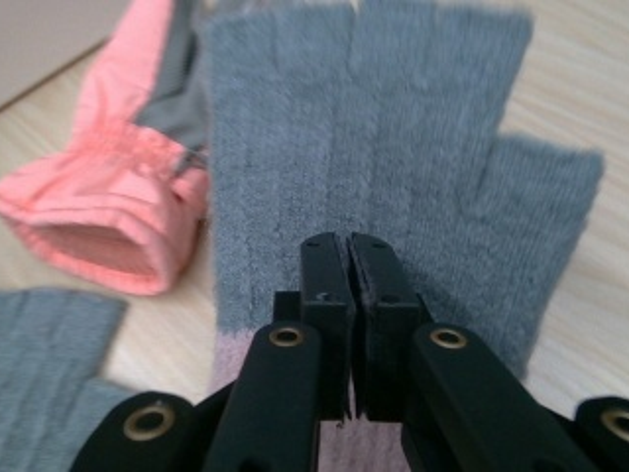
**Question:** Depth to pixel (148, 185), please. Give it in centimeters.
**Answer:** About 17.8 centimeters

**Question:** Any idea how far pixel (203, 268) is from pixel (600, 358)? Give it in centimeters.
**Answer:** About 17.5 centimeters

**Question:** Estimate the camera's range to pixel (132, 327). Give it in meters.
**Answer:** About 0.196 meters

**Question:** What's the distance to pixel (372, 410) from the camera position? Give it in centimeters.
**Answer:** About 7.6 centimeters

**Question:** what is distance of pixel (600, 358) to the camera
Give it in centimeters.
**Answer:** About 17.4 centimeters

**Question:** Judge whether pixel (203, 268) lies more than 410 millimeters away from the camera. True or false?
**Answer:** False

